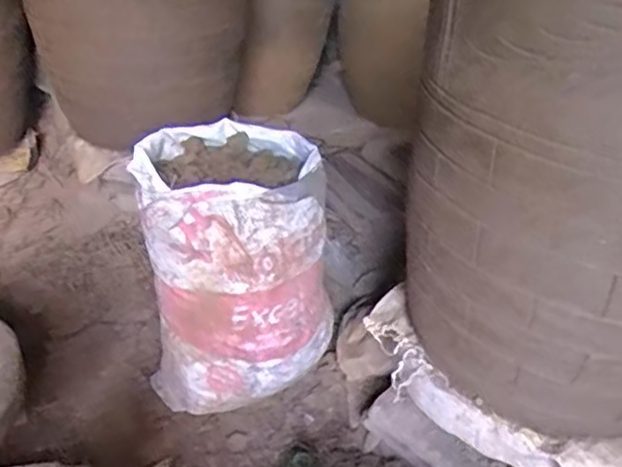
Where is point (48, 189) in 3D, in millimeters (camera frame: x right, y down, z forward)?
(-594, -99, 1423)

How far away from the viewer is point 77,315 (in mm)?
1221

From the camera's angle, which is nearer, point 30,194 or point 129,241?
point 129,241

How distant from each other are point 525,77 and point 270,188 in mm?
458

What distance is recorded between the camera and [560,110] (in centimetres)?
50.1

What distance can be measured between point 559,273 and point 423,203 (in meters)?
0.17

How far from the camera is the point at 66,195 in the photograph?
1.41 m

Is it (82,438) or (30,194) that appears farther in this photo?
(30,194)

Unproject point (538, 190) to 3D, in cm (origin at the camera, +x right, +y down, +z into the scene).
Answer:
(19.5, -3.7, 54.0)

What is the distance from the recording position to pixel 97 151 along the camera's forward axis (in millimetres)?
1219

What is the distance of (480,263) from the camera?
0.63 m

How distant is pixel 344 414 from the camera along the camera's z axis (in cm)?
102.3

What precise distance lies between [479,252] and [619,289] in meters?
0.13

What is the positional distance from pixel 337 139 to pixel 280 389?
0.77 meters

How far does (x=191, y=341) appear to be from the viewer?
97.3 centimetres

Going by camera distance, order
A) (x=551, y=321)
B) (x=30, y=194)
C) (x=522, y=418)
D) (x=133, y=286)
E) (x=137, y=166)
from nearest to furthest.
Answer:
1. (x=551, y=321)
2. (x=522, y=418)
3. (x=137, y=166)
4. (x=133, y=286)
5. (x=30, y=194)

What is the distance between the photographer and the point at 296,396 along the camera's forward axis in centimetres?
108.4

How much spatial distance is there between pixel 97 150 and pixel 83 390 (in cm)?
45.1

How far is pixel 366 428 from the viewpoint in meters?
0.94

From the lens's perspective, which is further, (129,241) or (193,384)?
(129,241)

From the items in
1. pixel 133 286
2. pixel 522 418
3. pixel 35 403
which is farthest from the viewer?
pixel 133 286

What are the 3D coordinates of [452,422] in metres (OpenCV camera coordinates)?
(0.168, 0.224, 0.748)

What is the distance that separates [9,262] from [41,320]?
0.763 ft
